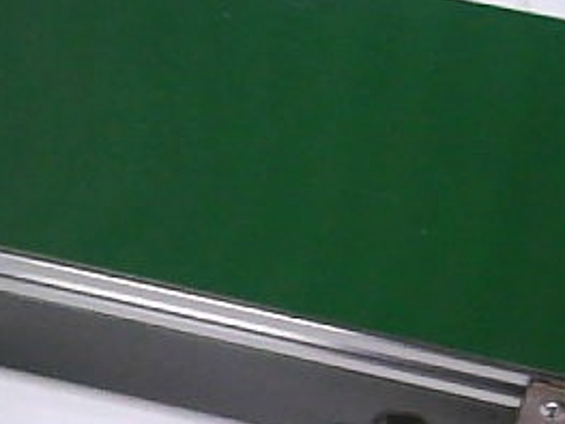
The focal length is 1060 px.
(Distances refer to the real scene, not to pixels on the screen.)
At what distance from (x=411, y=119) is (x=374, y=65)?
27mm

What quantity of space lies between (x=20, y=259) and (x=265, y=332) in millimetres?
74

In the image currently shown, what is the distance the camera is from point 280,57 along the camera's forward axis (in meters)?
0.36

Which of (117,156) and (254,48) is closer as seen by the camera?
(117,156)

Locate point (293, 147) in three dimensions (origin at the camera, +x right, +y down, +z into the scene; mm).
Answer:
(4, -21, 339)

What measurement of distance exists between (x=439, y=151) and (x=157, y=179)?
0.09 m

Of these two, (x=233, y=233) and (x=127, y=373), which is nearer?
(x=233, y=233)

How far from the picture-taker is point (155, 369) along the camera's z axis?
0.34 metres

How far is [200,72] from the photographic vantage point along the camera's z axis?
0.36m

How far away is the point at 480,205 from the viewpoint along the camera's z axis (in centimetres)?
32.4

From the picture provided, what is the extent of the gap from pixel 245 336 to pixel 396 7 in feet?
0.46

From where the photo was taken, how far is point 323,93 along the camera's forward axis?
35.4 centimetres

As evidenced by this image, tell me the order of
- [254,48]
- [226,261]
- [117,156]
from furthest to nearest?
[254,48], [117,156], [226,261]

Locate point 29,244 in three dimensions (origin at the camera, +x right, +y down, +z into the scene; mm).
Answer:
(-73, 9, 314)

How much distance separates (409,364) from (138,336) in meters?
0.09

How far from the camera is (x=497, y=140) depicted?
13.43 inches

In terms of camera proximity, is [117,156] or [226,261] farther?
[117,156]

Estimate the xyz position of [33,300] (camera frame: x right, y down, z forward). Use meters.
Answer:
(-0.074, 0.026, 0.325)

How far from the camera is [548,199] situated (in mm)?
326

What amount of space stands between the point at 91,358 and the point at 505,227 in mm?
139

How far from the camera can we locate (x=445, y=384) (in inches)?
11.71

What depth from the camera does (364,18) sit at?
0.38 metres

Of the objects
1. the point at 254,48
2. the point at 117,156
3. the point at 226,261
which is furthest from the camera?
the point at 254,48
